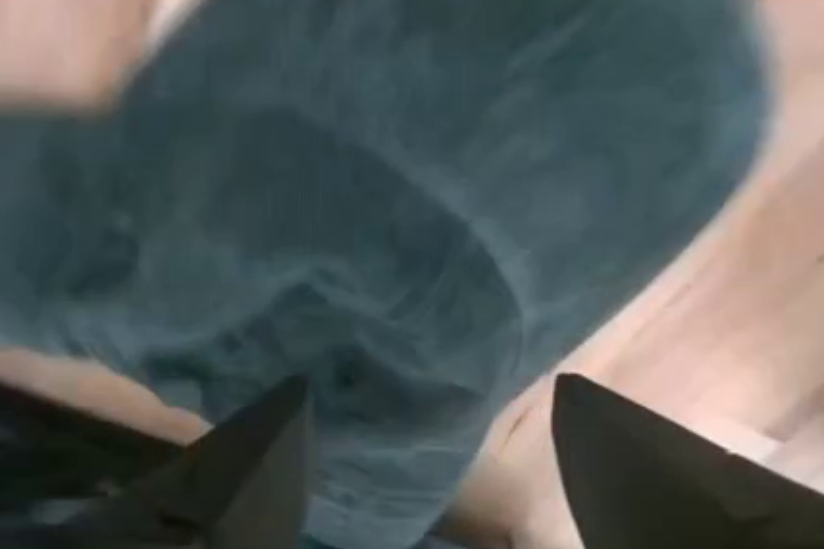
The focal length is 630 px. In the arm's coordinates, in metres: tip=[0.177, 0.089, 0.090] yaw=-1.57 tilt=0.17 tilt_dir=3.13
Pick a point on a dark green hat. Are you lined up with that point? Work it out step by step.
Dark green hat: at (345, 195)
Where the gripper would land: (425, 264)
Gap right in the image ≈ -0.019 m
Gap up in the image ≈ 0.017 m
Image right, in the arm's axes = (cos(yaw), sin(yaw)) = (cos(-1.57), sin(-1.57)) = (0.001, -1.000)
Image up, in the arm's axes = (-sin(yaw), cos(yaw)) = (1.000, 0.001)
Move = gap right × image right + gap up × image up = -0.019 × (0.001, -1.000) + 0.017 × (1.000, 0.001) = (0.017, 0.019) m
Target = tip + move = (0.177, 0.089) + (0.017, 0.019) = (0.194, 0.108) m
Length of the move = √(0.017² + 0.019²) = 0.025 m
Lined up (within 0.02 m)? 0.025 ≥ 0.02, so no
